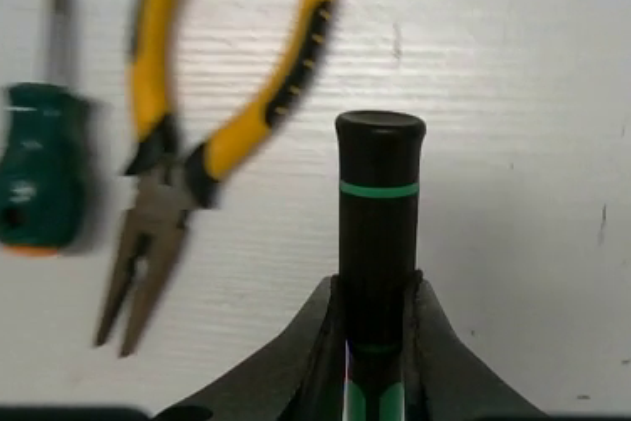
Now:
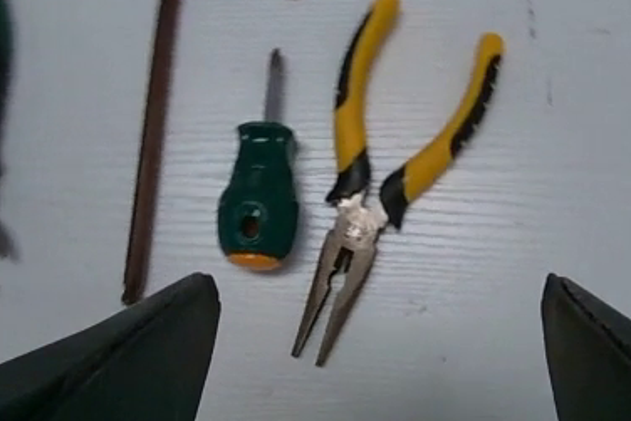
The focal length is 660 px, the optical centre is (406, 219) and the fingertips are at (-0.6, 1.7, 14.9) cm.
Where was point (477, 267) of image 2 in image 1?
[306, 250]
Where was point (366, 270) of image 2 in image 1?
[172, 255]
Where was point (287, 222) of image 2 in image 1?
[68, 207]
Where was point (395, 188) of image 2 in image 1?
[200, 165]
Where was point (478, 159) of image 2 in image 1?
[306, 124]
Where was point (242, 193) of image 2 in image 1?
[4, 175]
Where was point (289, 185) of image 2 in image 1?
[68, 163]
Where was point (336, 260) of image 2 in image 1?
[135, 246]
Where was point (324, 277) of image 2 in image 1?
[123, 264]
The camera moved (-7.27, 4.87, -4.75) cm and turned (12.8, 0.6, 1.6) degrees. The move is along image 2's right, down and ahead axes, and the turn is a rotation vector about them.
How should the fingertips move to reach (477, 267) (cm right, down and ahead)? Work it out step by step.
Same point in image 1: (306, 250)
Lens distortion: small
Corrected for the turn = (306, 250) rotated by (-12.8, -0.6, -1.6) degrees = (298, 405)
Shift in x = 298 − 477 = -179 px
Pixels from centre = 298 − 406 = -108 px
Depth = (focal length × move right − pixels from centre × move ahead) / shift = (660 × (-7.27) − (-108) × (-4.75)) / (-179) = (-4798.2 − 513) / (-179) = -5311.2 / (-179) = 29.7 cm
Right of the camera = (x − centre x) × depth / focal length = (477 − 406) × 29.7 / 660 = 3.2 cm
Down from the camera = (y − centre y) × depth / focal length = (267 − 219) × 29.7 / 660 = 2.2 cm
Offset = (right, down, depth) − fingertips = (3.2, 2.2, 29.7) − (-0.6, 1.7, 14.9) = (3.8, 0.5, 14.8) cm
Between the fingers? no
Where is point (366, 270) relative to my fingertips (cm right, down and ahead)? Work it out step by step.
Same point in image 1: (172, 255)
Lens distortion: small
Corrected for the turn = (172, 255) rotated by (-12.8, -0.6, -1.6) degrees = (158, 415)
Shift in x = 158 − 366 = -208 px
Pixels from centre = 158 − 406 = -248 px
Depth = (focal length × move right − pixels from centre × move ahead) / shift = (660 × (-7.27) − (-248) × (-4.75)) / (-208) = (-4798.2 − 1178) / (-208) = -5976.2 / (-208) = 28.7 cm
Right of the camera = (x − centre x) × depth / focal length = (366 − 406) × 28.7 / 660 = -1.7 cm
Down from the camera = (y − centre y) × depth / focal length = (270 − 219) × 28.7 / 660 = 2.2 cm
Offset = (right, down, depth) − fingertips = (-1.7, 2.2, 28.7) − (-0.6, 1.7, 14.9) = (-1.1, 0.5, 13.8) cm
Between the fingers? no
